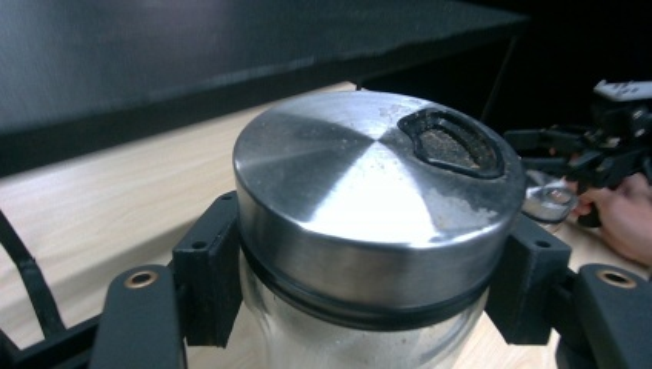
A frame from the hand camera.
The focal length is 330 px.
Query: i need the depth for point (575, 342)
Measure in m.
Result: approx. 0.066 metres
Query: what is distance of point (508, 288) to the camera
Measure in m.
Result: approx. 0.081 metres
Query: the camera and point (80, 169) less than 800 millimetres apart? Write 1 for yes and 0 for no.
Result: 1
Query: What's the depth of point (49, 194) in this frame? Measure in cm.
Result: approx. 39.3 centimetres
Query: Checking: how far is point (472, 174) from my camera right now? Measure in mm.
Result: approx. 73 millimetres
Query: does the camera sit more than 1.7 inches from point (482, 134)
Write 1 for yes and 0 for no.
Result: 1
